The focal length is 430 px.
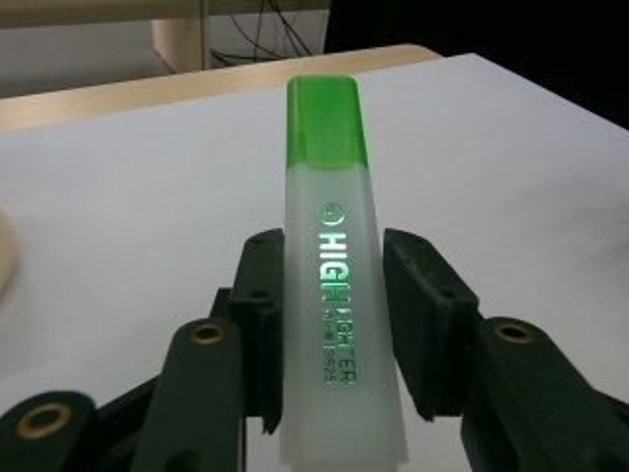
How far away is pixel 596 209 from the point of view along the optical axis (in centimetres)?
34.4

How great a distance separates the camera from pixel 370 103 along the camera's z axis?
0.423 metres

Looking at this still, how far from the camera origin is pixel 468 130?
41.1 centimetres

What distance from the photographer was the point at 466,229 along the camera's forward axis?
30.0 centimetres

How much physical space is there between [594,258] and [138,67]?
2.017 m

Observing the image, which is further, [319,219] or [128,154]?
[128,154]

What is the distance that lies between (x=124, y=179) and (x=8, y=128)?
0.492 feet

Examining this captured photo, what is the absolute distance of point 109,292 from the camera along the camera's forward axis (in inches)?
8.50

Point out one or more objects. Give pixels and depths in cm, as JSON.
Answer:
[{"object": "highlighter", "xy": [335, 295], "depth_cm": 9.1}]

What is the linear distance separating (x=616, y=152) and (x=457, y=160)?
0.598 feet

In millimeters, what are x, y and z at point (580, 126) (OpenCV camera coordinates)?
(280, -115, 457)

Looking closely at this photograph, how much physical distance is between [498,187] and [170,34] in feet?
5.844

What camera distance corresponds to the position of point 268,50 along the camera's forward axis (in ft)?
6.583

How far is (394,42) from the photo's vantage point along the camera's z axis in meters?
1.346

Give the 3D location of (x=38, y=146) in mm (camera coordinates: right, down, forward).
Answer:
(-197, -64, 295)

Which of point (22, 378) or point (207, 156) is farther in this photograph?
point (207, 156)

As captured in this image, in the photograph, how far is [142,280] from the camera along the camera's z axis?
0.738 ft

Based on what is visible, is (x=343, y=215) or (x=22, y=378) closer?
(x=343, y=215)
